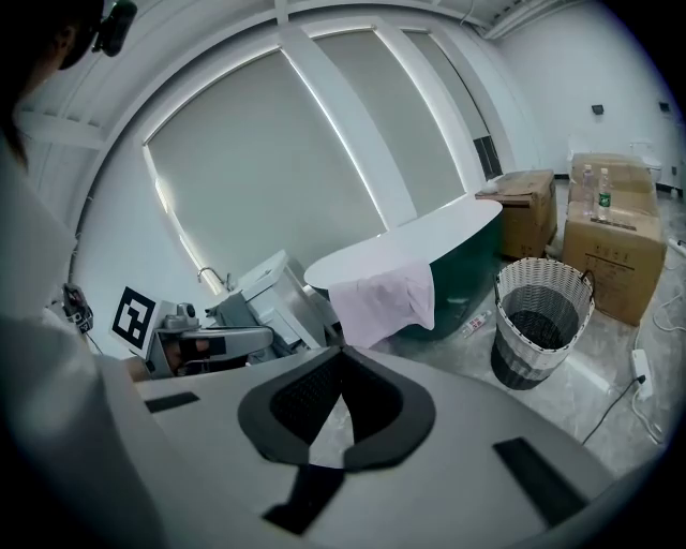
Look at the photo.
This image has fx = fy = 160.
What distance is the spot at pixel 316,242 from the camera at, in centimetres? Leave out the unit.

125.1

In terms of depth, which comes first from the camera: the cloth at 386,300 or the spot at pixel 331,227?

cloth at 386,300

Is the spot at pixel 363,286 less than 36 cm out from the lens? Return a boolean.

False

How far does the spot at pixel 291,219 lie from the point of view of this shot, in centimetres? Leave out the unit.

116.5

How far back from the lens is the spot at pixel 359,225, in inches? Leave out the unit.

50.6

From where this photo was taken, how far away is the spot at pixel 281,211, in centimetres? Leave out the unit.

113.6

